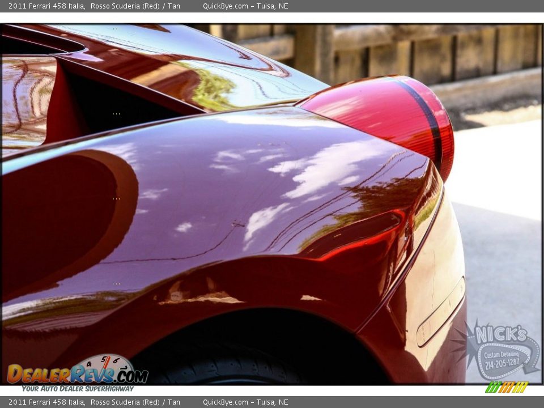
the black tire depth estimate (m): 1.76
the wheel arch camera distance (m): 1.85
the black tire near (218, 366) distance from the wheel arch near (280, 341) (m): 0.14
